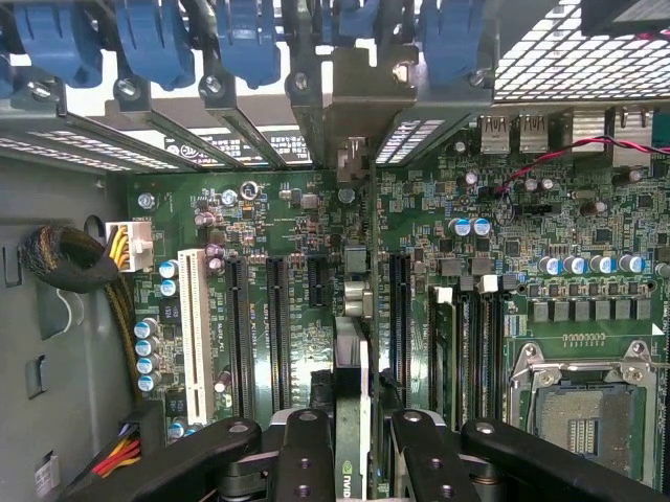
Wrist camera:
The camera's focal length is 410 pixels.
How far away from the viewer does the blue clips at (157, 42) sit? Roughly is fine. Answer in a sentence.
Relative to the camera, the blue clips at (157, 42) sits at a depth of 8 centimetres.

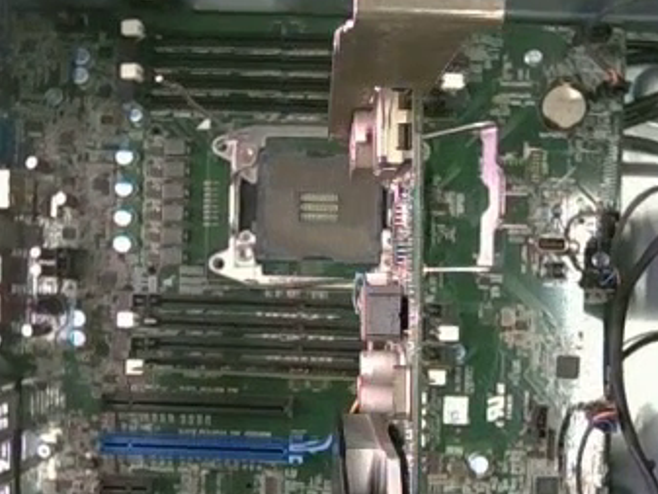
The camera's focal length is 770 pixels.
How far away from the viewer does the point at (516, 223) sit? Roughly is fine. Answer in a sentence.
Relative to the camera, the point at (516, 223) sits at a depth of 37 centimetres.

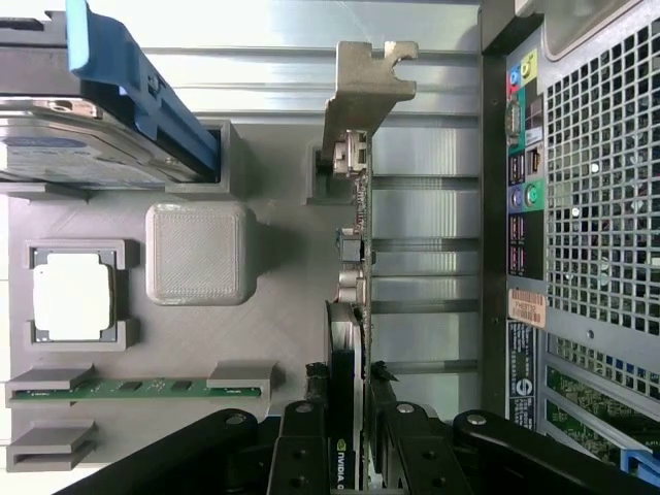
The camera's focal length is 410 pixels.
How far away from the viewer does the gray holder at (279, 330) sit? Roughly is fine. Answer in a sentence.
Relative to the camera, the gray holder at (279, 330) sits at a depth of 25 centimetres.

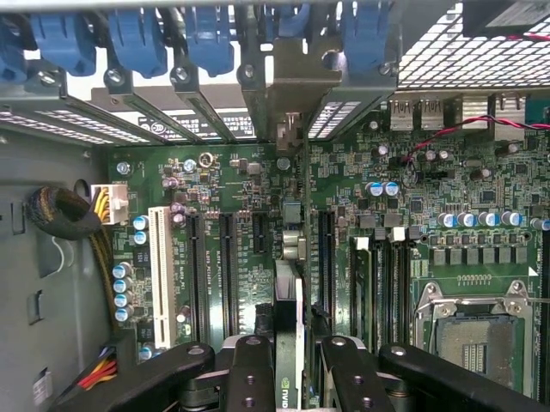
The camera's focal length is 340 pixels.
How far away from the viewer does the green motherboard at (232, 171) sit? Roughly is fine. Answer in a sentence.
Relative to the camera, the green motherboard at (232, 171) sits at a depth of 21 centimetres.

